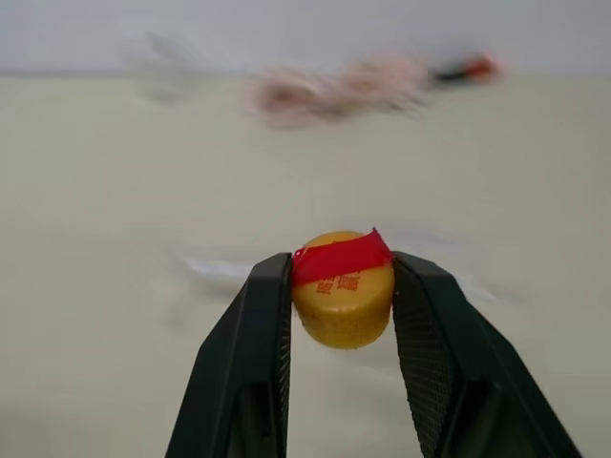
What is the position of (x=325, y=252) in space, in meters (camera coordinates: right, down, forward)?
(0.006, 0.006, 0.092)

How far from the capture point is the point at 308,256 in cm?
9.2

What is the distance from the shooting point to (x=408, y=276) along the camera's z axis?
3.24 inches

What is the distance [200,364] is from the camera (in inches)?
2.49

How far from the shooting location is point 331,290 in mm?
87

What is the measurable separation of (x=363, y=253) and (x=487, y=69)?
521mm

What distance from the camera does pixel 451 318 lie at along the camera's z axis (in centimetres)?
6.7

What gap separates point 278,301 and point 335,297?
0.019 metres

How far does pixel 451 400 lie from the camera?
61mm

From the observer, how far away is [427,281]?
7.6 cm

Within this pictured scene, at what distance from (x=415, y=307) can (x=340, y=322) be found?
0.017 m

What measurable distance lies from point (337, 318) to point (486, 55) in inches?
21.02

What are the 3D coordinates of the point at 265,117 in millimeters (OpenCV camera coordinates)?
(-49, -150, 505)

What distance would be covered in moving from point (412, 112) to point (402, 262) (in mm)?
432

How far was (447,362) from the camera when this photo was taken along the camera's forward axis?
0.062m

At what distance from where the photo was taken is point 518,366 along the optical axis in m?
0.061

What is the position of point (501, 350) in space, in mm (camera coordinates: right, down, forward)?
(34, 20, 63)
